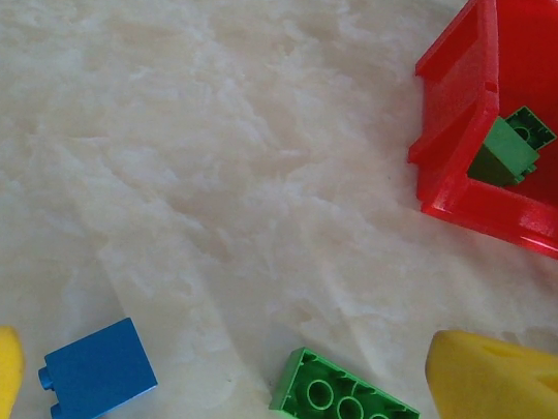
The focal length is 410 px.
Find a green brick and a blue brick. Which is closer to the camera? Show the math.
Green brick: pixel (344, 405), depth ≈ 19.5 cm
Blue brick: pixel (99, 371), depth ≈ 16.9 cm
Comparison: 16.9 < 19.5
Answer: blue brick
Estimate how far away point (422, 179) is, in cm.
27.6
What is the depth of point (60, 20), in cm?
29.4
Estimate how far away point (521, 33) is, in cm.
30.0
